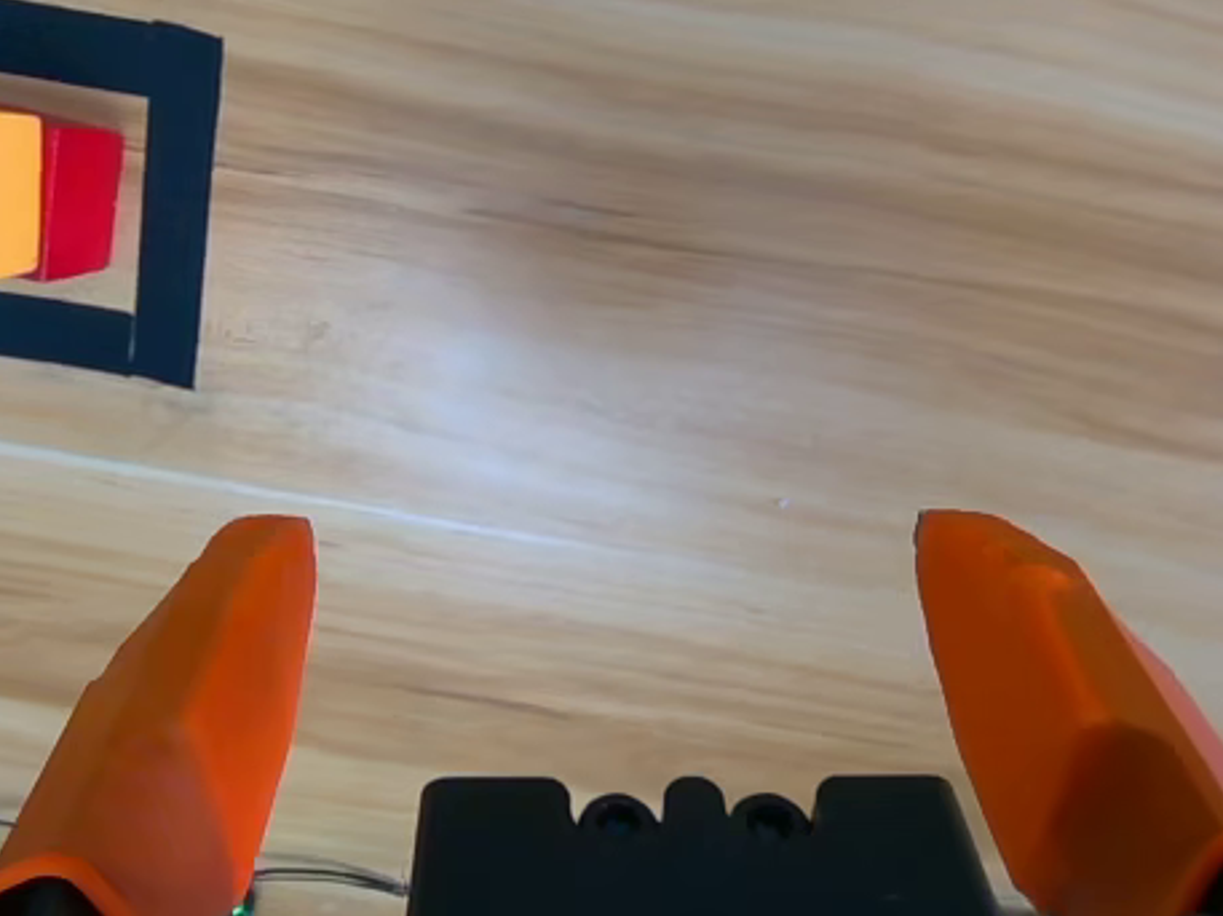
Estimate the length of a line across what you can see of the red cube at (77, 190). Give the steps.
Physical span ≈ 4.0 cm
Edge pixels: (69, 277), (84, 126)
Span in the image = √((84 − 69)² + (277 − 126)²) = 152 px
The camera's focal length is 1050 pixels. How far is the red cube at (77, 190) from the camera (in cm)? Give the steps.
Distance from the camera = focal length × physical span / span in the image = 1050 × 4.0 / 152 = 27.6 cm
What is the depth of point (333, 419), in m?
0.326
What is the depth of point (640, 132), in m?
0.299
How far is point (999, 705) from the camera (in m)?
0.123
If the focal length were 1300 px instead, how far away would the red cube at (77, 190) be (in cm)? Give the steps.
Distance from the camera = focal length × physical span / span in the image = 1300 × 4.0 / 152 = 34.2 cm
